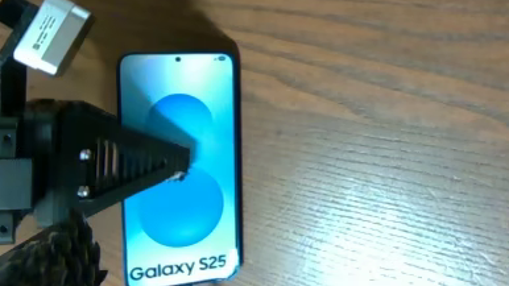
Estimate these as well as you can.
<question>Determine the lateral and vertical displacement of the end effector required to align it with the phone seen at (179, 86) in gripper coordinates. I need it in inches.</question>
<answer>2.9 in to the left; 1.8 in down</answer>
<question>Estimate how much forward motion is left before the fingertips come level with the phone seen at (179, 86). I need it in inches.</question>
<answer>7.1 in</answer>
